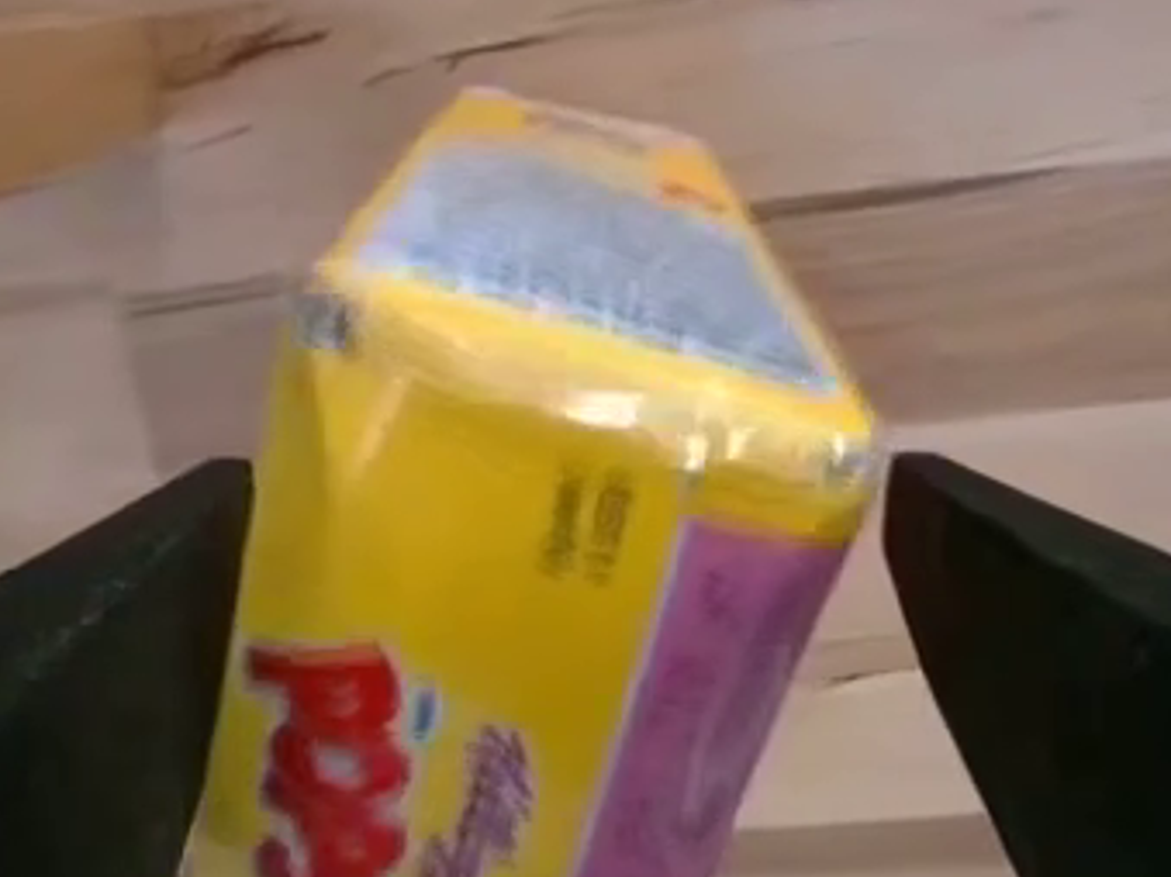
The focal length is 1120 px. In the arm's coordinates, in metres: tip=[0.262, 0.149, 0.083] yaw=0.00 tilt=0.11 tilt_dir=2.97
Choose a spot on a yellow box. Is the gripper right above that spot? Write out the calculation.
Yellow box: pixel (568, 474)
Spot straight below the gripper: (584, 496)
Offset right in the picture ≈ -0.001 m
Offset up in the picture ≈ 0.020 m
Picture right, in the arm's axes = (cos(yaw), sin(yaw)) = (cos(0.00), sin(0.00)) = (1.000, 0.000)
Picture up, in the arm's axes = (-sin(yaw), cos(yaw)) = (0.000, 1.000)
Move = offset right * picture right + offset up * picture up = -0.001 * (1.000, 0.000) + 0.020 * (0.000, 1.000) = (-0.001, 0.020) m
Goal = tip + move = (0.262, 0.149) + (-0.001, 0.020) = (0.261, 0.169) m
Length of the move = sqrt((-0.001)^2 + 0.020^2) = 0.02002 m
Lined up (within 0.02 m)? 0.02002 >= 0.02, so no
